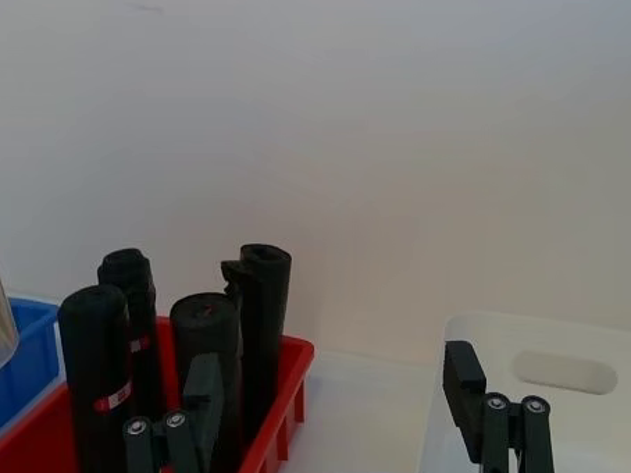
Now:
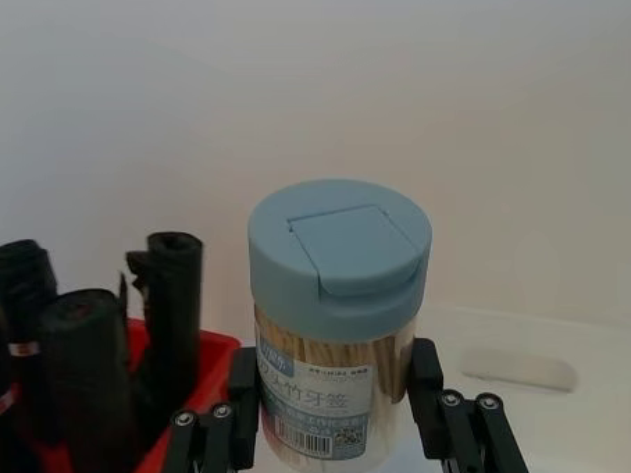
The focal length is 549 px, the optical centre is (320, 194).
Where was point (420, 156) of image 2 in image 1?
[474, 182]
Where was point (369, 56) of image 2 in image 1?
[433, 94]
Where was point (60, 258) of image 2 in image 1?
hidden
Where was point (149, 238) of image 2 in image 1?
[242, 249]
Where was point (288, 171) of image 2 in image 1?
[351, 192]
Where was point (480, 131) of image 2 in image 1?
[529, 162]
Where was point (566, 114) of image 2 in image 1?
[606, 150]
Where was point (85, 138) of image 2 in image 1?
[160, 157]
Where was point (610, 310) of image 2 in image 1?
out of view
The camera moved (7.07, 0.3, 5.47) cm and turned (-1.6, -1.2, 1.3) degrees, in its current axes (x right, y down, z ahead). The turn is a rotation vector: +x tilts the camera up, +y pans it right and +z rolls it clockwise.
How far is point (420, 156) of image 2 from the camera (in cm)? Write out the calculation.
Same point in image 1: (474, 182)
Lens distortion: small
Without the rotation = (474, 182) rotated by (1.6, 1.2, -1.3) degrees = (486, 163)
Parallax in x = 486 − 420 = 66 px
Pixels from centre = 486 − 320 = 166 px
Depth = (focal length × move right − pixels from centre × move ahead) ÷ parallax = (549 × 7.07 − 166 × 5.47) ÷ 66 = (3881.43 − 908.02) ÷ 66 = 2973.41 ÷ 66 = 45.1 cm
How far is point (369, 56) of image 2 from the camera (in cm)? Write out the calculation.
Same point in image 1: (433, 94)
Lens distortion: small
Without the rotation = (433, 94) rotated by (1.6, 1.2, -1.3) degrees = (443, 75)
Parallax in x = 443 − 369 = 74 px
Pixels from centre = 443 − 320 = 123 px
Depth = (focal length × move right − pixels from centre × move ahead) ÷ parallax = (549 × 7.07 − 123 × 5.47) ÷ 74 = (3881.43 − 672.81) ÷ 74 = 3208.62 ÷ 74 = 43.4 cm
